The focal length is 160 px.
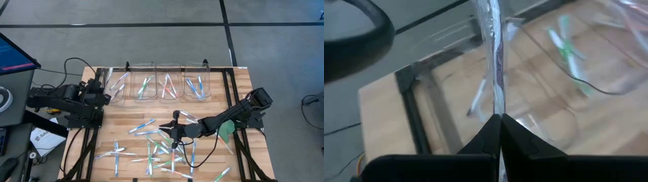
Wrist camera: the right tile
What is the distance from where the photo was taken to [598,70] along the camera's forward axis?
327mm

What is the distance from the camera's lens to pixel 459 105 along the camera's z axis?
344 mm

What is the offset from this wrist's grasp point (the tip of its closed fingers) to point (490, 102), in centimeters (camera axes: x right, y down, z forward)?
(-0.3, 0.1, 21.7)

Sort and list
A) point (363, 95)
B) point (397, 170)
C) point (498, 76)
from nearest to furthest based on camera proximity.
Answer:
point (397, 170), point (498, 76), point (363, 95)

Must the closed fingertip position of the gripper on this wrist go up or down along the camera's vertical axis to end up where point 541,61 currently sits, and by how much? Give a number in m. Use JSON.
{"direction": "up", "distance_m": 0.087}

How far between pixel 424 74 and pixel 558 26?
33.1 cm

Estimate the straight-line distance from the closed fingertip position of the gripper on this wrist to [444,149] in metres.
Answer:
0.236

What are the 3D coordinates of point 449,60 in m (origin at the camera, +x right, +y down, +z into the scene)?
(-0.091, -0.076, 0.395)

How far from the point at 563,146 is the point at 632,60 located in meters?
0.228

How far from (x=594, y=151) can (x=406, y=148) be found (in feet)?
1.111

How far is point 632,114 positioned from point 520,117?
0.194 meters

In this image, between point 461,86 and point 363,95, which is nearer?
point 461,86

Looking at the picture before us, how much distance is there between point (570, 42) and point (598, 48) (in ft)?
0.190

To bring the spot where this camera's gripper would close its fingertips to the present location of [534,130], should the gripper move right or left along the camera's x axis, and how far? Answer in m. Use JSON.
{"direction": "right", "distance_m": 0.075}

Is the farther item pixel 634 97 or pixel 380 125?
pixel 380 125

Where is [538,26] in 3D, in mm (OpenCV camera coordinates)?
(124, -160, 396)

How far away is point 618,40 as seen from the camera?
34.7 cm

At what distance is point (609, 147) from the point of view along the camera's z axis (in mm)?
269

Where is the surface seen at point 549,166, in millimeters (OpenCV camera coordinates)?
(17, 20, 44)

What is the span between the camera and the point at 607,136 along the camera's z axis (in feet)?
0.908

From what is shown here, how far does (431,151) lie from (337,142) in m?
1.446

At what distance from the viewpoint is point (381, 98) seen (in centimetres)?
38.0

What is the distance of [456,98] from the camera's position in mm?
351

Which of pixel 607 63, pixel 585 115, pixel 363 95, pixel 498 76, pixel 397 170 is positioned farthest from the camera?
pixel 363 95

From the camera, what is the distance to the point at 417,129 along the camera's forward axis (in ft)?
1.039

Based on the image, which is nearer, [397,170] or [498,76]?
[397,170]

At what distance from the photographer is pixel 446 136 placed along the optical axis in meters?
0.319
